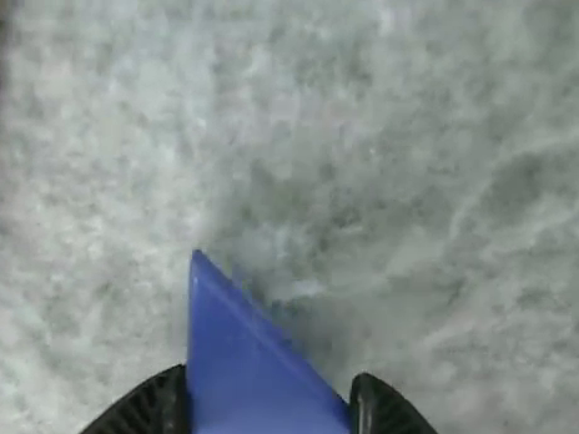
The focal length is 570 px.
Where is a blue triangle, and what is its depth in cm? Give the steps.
Location: (246, 362)
Edges: (188, 392), (338, 395)
Apparent size = sqrt((338 - 188)^2 + (395 - 392)^2) = 150 px
Physical size ≈ 3.1 cm
Depth = focal length * physical size / apparent size = 570 * 3.1 / 150 = 11.8 cm
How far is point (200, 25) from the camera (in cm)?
9.8
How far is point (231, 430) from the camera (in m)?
0.12
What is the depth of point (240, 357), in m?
0.11
